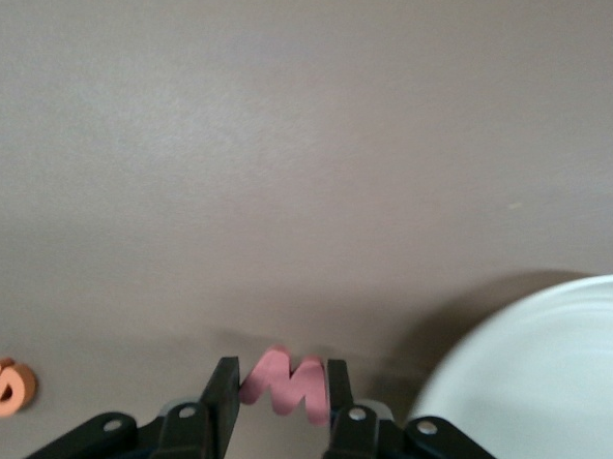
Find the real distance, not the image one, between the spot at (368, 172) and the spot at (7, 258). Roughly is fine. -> 185 mm.
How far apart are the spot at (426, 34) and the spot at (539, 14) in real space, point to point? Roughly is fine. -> 55 mm.
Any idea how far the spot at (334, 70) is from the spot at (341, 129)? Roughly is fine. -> 29 mm.
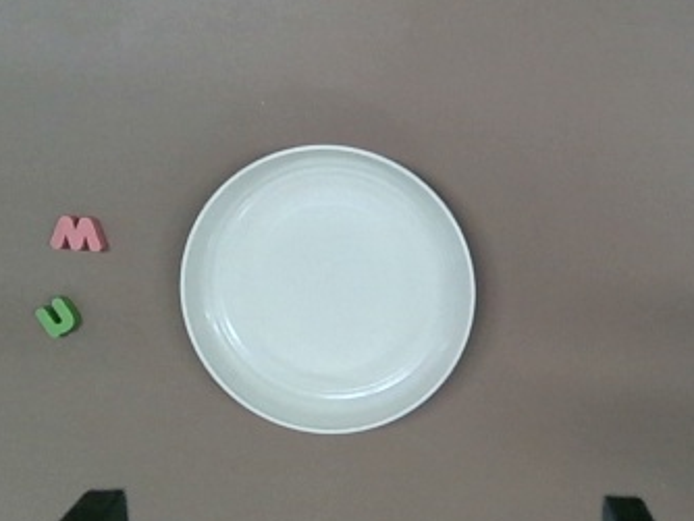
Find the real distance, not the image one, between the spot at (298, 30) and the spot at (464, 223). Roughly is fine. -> 172 mm.
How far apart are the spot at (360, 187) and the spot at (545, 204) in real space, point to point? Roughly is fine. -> 126 mm.
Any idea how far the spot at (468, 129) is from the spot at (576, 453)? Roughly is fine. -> 244 mm.
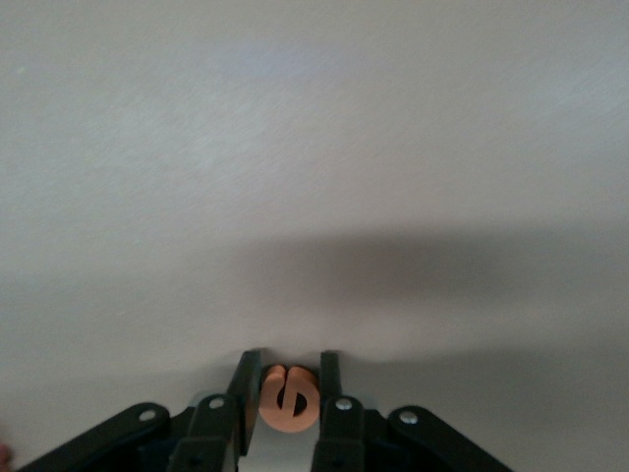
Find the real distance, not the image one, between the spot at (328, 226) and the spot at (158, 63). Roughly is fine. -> 95 mm.
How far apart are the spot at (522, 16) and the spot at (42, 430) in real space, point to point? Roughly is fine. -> 266 mm.
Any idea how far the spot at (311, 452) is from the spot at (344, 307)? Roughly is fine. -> 67 mm.
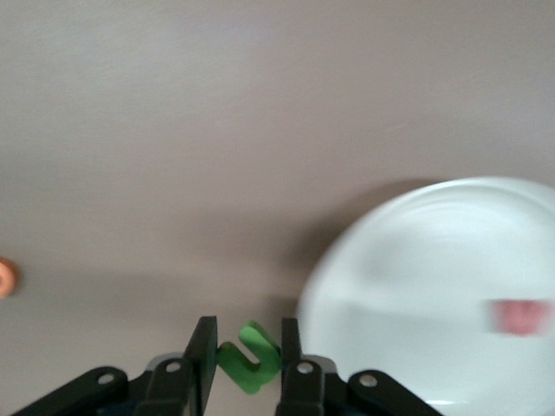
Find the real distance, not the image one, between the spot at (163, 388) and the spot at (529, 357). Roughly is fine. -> 250 mm.
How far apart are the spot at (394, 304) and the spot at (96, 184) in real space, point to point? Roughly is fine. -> 201 mm.
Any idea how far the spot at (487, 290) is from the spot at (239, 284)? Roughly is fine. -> 161 mm.
